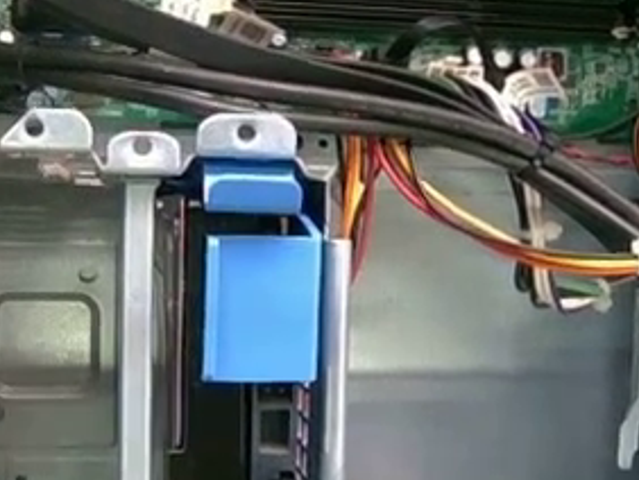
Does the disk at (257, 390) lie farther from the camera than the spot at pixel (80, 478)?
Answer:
No
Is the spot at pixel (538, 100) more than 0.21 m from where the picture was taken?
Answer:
Yes
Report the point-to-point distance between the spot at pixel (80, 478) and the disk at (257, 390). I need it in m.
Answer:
0.164
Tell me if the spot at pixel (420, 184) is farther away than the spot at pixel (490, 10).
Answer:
No
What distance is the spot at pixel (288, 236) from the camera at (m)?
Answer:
0.166
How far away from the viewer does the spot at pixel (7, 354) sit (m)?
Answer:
0.295
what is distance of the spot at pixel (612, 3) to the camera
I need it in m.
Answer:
0.315
